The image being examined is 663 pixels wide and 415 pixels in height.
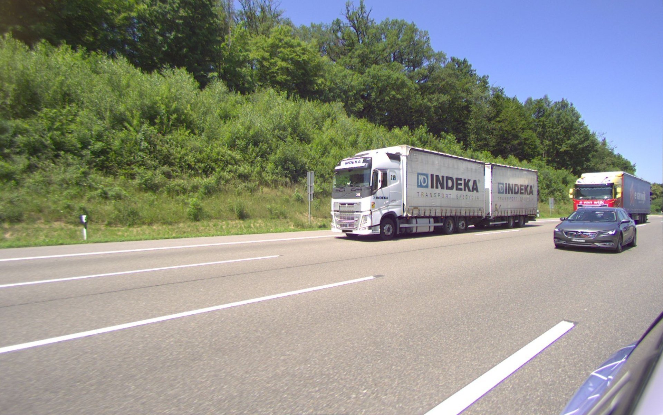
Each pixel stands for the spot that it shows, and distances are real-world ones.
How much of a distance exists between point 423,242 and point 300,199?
1273cm

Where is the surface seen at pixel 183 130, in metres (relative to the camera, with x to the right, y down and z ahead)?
(-10.36, -5.04, 24.79)

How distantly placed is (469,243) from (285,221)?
1166 centimetres

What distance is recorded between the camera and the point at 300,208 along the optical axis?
2383cm

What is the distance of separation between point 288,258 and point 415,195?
27.0ft

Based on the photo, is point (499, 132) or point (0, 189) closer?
point (0, 189)

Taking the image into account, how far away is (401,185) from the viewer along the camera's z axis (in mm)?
15053

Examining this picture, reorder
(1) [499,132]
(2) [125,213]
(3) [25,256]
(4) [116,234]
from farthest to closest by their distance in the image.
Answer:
1. (1) [499,132]
2. (2) [125,213]
3. (4) [116,234]
4. (3) [25,256]

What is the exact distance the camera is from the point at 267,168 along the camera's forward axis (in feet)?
82.4

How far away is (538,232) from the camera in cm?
1847

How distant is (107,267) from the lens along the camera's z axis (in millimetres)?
8005

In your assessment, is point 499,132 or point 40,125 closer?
point 40,125

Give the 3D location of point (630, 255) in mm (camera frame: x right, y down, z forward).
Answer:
(9105, 1493, 10288)

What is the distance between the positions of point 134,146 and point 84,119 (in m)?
2.60

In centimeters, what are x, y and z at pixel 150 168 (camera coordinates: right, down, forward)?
(-1022, -196, 1985)

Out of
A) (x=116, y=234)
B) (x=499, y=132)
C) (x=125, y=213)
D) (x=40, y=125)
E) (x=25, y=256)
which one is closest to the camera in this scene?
(x=25, y=256)

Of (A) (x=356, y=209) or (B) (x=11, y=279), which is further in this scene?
(A) (x=356, y=209)

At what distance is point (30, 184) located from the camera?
1557 cm

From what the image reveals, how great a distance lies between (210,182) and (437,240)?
13.9m

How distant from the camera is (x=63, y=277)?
6.91 metres

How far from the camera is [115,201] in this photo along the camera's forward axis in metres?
17.0

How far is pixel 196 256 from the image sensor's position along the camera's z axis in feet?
31.8

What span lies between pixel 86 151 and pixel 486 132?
72.9 meters
